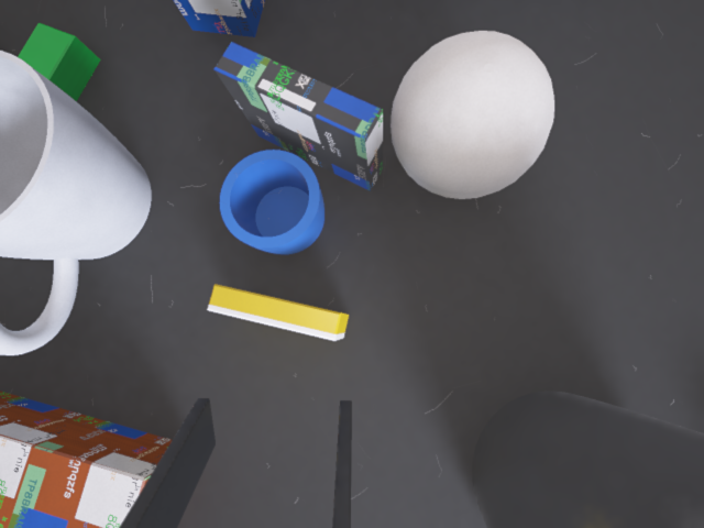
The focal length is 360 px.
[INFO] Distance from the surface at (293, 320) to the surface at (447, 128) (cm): 9.6
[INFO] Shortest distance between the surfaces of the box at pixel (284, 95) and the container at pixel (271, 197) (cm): 1.0
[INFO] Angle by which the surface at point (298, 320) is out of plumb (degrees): 90
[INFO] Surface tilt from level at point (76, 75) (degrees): 90
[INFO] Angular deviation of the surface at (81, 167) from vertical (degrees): 3
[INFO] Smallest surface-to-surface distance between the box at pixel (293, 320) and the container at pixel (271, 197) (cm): 2.0
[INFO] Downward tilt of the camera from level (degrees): 79
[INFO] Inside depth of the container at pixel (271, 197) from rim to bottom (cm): 2.8
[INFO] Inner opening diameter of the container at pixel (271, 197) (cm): 3.7
